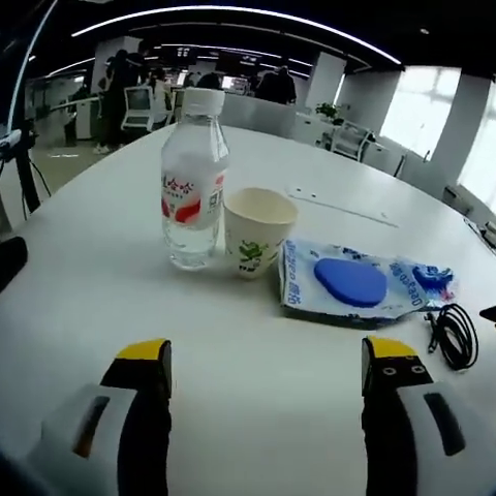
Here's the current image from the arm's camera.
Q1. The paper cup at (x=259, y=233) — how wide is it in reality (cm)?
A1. 5.7 cm

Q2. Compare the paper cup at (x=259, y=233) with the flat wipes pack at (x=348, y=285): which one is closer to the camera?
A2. The paper cup

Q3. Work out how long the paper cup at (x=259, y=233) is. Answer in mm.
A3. 83 mm

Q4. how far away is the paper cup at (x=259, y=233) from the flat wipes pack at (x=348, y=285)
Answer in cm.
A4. 13.0 cm

